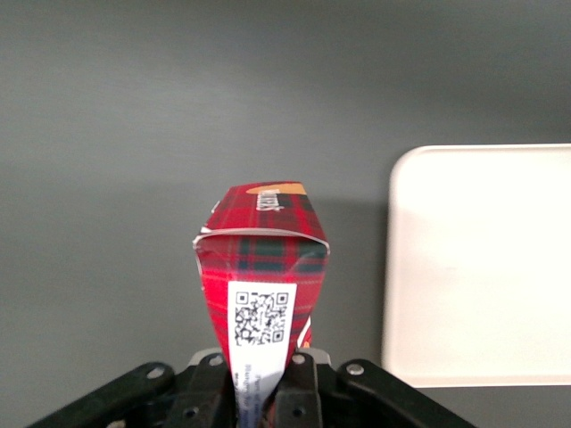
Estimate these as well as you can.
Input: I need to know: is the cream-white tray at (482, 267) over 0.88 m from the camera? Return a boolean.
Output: False
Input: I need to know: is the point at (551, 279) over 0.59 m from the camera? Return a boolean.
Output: False
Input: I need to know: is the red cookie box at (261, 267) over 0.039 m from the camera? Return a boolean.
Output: True
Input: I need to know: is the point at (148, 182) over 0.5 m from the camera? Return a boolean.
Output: False
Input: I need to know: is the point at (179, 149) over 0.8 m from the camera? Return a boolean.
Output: False
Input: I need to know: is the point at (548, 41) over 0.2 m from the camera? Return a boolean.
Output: True
